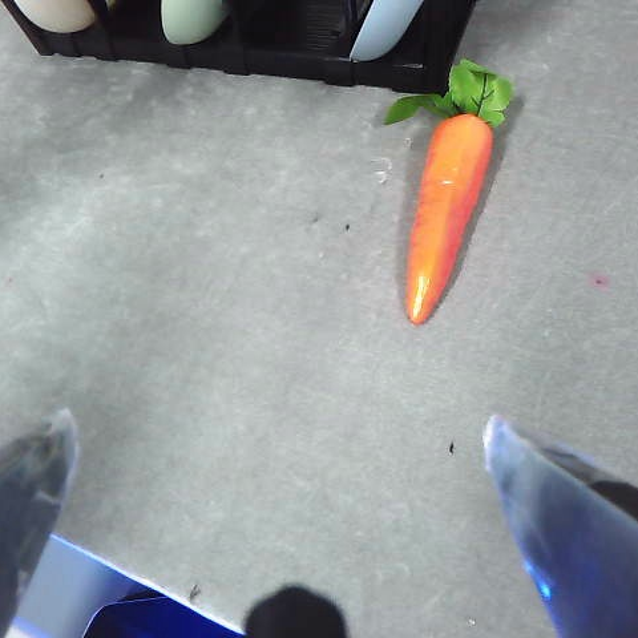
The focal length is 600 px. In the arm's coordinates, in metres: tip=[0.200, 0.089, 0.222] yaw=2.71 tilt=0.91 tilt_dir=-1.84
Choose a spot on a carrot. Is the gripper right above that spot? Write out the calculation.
Carrot: at (477, 99)
Spot straight below the gripper: (364, 568)
Offset right in the picture ≈ 0.094 m
Offset up in the picture ≈ 0.281 m
Picture right, in the arm's axes = (cos(yaw), sin(yaw)) = (cos(2.71), sin(2.71)) = (-0.908, 0.418)
Picture up, in the arm's axes = (-sin(yaw), cos(yaw)) = (-0.418, -0.908)
Move = offset right × picture right + offset up × picture up = 0.094 × (-0.908, 0.418) + 0.281 × (-0.418, -0.908) = (-0.203, -0.216) m
Target = tip + move = (0.200, 0.089) + (-0.203, -0.216) = (-0.003, -0.127) m
Length of the move = √((-0.203)² + (-0.216)²) = 0.296 m
Lined up (within 0.02 m)? 0.296 ≥ 0.02, so no
